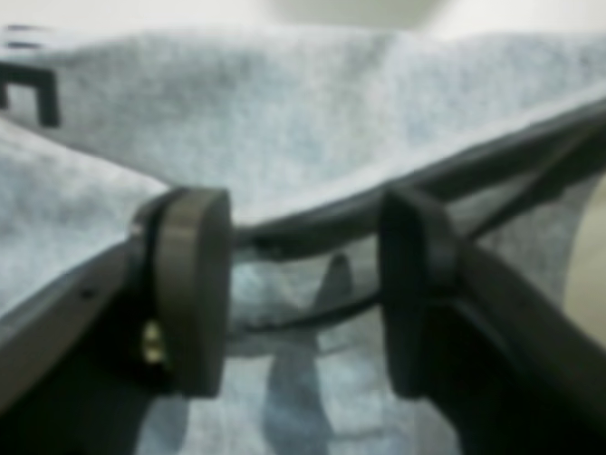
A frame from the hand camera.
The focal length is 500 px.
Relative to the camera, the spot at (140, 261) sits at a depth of 87 mm.
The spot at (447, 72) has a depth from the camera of 150 mm.
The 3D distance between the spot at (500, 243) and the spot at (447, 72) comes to 54 mm.
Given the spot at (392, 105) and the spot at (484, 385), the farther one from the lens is the spot at (392, 105).
